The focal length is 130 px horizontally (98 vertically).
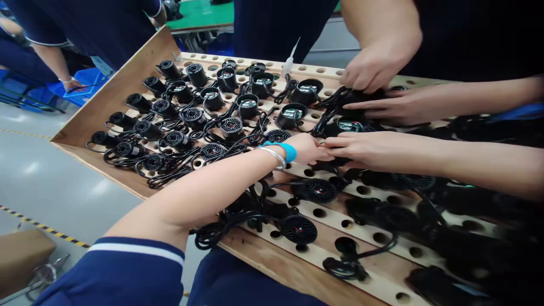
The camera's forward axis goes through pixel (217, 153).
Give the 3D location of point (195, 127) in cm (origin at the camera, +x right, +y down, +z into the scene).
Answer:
(-6.4, -10.0, 39.4)

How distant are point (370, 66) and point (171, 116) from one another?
1.545 feet

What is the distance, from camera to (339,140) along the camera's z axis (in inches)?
8.45

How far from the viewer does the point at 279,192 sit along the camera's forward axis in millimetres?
313

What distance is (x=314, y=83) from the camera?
32.8 centimetres

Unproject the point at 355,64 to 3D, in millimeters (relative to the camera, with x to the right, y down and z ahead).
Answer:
(267, -227, 259)

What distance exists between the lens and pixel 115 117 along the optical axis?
427 millimetres

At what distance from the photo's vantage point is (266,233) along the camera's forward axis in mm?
292

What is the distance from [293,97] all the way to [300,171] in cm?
26.3

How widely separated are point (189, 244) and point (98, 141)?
0.446m

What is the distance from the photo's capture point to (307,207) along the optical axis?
0.968 ft

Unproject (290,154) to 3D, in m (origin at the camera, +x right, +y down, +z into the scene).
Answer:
(0.108, 0.004, 0.200)

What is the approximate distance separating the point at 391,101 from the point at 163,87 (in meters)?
0.586

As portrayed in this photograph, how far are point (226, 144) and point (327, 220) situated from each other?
0.309m

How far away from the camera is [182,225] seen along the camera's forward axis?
136 millimetres

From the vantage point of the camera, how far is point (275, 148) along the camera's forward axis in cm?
20.3

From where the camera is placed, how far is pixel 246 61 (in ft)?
1.559

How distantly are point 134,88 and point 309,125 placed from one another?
0.606 meters
